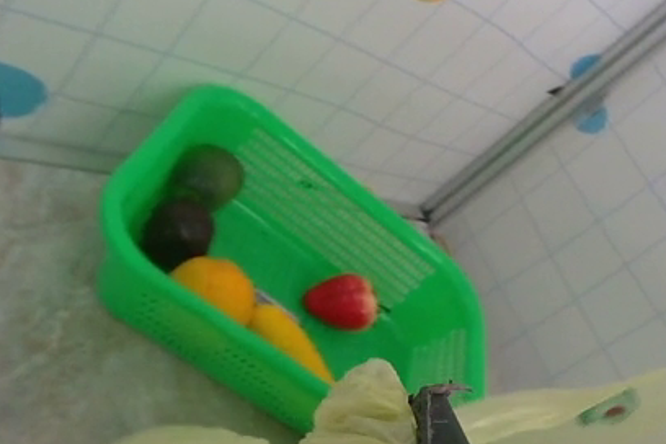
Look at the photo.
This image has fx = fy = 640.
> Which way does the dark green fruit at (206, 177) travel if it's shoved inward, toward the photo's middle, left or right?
right
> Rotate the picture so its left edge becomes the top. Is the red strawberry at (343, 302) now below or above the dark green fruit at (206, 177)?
below
